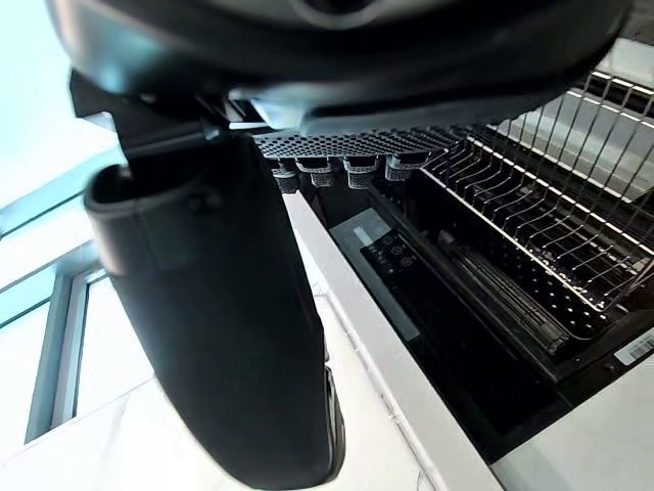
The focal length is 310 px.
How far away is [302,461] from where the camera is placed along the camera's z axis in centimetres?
7.4

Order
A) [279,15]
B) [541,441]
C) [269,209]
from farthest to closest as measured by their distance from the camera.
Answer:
[541,441], [269,209], [279,15]

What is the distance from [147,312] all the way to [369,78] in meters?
0.051

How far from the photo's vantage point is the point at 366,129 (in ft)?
0.196

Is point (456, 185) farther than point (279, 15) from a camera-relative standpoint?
Yes

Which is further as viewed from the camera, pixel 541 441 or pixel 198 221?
pixel 541 441

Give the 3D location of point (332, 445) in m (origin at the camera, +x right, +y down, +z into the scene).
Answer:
(0.000, 0.051, 0.079)

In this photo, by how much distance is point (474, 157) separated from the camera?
0.532 meters

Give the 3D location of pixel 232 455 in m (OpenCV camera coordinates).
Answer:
(-0.021, 0.043, 0.064)

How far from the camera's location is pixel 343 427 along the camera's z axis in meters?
0.091

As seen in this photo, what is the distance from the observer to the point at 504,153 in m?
0.511

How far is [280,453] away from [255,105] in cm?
7.3

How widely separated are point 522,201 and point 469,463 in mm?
369

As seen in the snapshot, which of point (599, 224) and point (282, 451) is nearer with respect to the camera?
point (282, 451)

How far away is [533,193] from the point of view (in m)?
0.460

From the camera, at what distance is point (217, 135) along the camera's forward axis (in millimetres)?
53

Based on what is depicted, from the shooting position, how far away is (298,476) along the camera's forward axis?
76 mm

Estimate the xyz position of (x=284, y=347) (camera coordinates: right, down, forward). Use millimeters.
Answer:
(-10, 19, 61)

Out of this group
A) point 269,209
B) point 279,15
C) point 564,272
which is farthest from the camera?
point 564,272

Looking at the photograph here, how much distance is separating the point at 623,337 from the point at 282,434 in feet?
1.360

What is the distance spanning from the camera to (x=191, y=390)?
2.21 inches

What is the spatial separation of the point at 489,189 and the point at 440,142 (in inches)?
18.34
